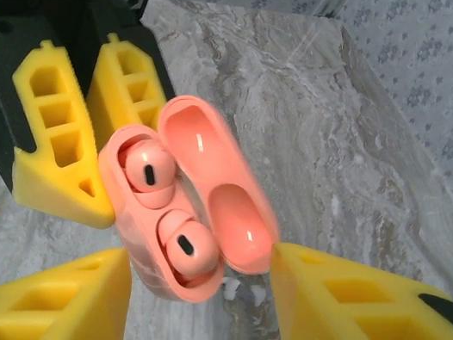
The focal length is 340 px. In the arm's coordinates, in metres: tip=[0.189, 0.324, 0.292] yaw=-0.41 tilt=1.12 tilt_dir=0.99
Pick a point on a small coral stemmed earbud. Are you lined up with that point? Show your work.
Small coral stemmed earbud: at (150, 167)
Spot straight below the gripper: (196, 265)
Gap right in the image: about -0.016 m
Gap up in the image: about 0.025 m
Image right, in the arm's axes = (cos(yaw), sin(yaw)) = (cos(-0.41), sin(-0.41)) = (0.917, -0.399)
Image up, in the arm's axes = (-sin(yaw), cos(yaw)) = (0.399, 0.917)
Move = gap right * image right + gap up * image up = -0.016 * (0.917, -0.399) + 0.025 * (0.399, 0.917) = (-0.005, 0.029) m
Target = tip + move = (0.189, 0.324) + (-0.005, 0.029) = (0.184, 0.353) m
Length of the move = sqrt((-0.005)^2 + 0.029^2) = 0.029 m
Lined up (within 0.02 m)? 0.029 >= 0.02, so no
